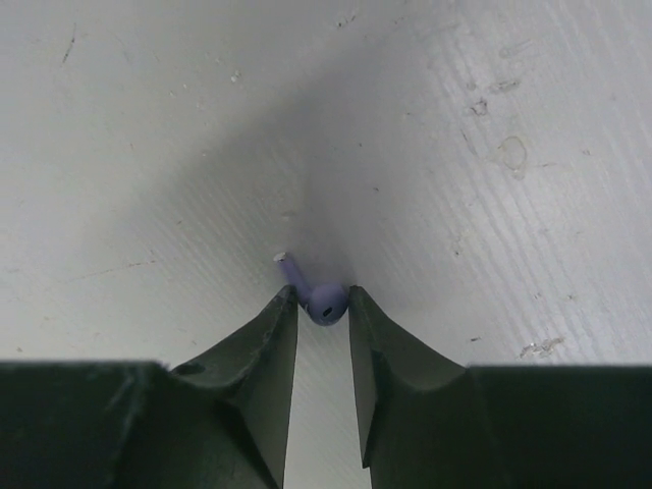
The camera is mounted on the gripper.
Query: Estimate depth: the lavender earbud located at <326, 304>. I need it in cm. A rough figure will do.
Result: approx. 15 centimeters
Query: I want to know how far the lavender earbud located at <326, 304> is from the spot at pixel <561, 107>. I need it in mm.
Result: approx. 99 millimeters
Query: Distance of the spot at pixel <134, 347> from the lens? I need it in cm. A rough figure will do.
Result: approx. 18 centimeters
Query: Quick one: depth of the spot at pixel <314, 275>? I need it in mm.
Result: approx. 151 millimeters
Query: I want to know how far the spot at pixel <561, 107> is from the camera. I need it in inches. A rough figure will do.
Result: approx. 5 inches
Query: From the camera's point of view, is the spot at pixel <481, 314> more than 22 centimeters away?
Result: no
